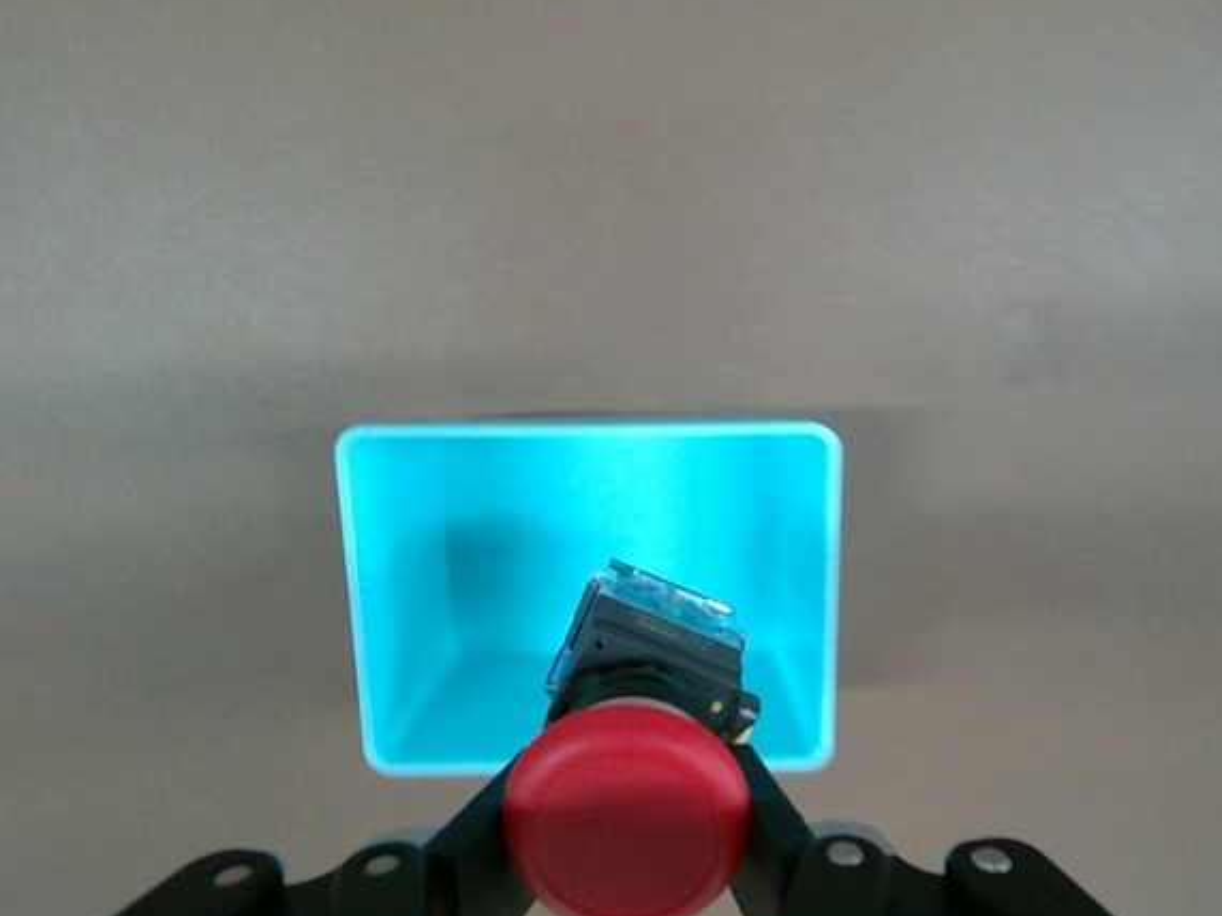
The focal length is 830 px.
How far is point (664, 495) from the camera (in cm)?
30.8
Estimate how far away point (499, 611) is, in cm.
31.6
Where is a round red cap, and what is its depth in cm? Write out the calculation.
Position in the image: (625, 803)
Endpoints: (503, 811), (747, 824)
Apparent span = sqrt((747 - 503)^2 + (824 - 811)^2) = 244 px
Real span ≈ 3.8 cm
Depth = focal length * real span / apparent span = 830 * 3.8 / 244 = 12.9 cm
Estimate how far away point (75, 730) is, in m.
0.324
